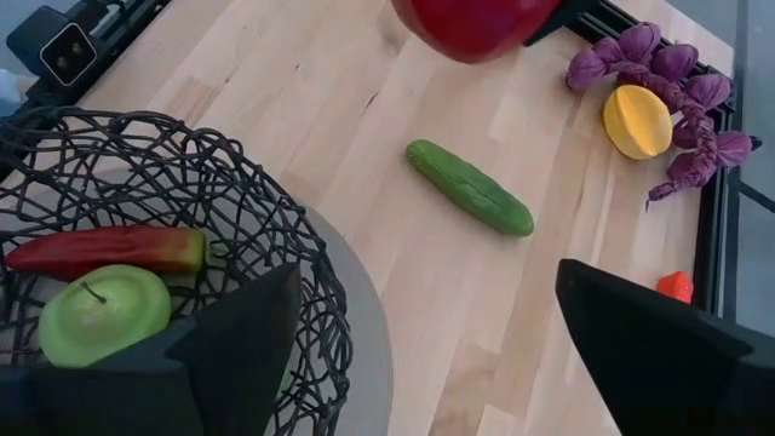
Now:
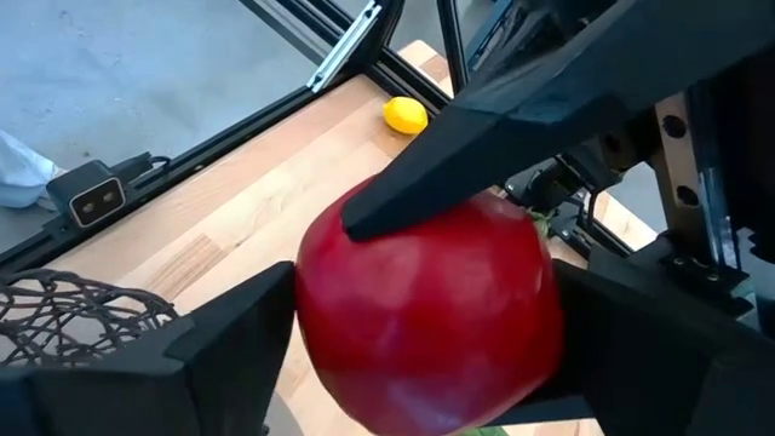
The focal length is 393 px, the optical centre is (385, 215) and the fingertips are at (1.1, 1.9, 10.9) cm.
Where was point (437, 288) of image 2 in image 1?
out of view
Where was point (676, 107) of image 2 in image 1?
out of view
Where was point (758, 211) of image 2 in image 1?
out of view
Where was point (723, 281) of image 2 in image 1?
out of view
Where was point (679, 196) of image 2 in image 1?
out of view
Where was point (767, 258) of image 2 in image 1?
out of view
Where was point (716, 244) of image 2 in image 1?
out of view
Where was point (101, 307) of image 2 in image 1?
[116, 136]
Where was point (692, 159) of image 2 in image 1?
out of view
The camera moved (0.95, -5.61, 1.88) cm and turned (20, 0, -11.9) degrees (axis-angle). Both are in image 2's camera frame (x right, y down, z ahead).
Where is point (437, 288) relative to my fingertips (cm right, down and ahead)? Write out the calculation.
Match in image 1: out of view, so can't triangulate
Estimated depth ≈ 7.3 cm
Right of the camera = (x - centre x) · depth / focal length = (437 - 385) · 7.3 / 393 = 1.0 cm
Down from the camera = (y - centre y) · depth / focal length = (288 - 215) · 7.3 / 393 = 1.4 cm
Offset = (right, down, depth) - fingertips = (1.0, 1.4, 7.3) - (1.1, 1.9, 10.9) = (-0.1, -0.5, -3.6) cm
Between the fingers? maybe
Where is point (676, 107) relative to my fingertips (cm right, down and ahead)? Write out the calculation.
Match in image 1: out of view, so can't triangulate
Estimated depth ≈ 9.1 cm
Right of the camera = (x - centre x) · depth / focal length = (676 - 385) · 9.1 / 393 = 6.7 cm
Down from the camera = (y - centre y) · depth / focal length = (107 - 215) · 9.1 / 393 = -2.5 cm
Offset = (right, down, depth) - fingertips = (6.7, -2.5, 9.1) - (1.1, 1.9, 10.9) = (5.6, -4.4, -1.8) cm
Between the fingers? no
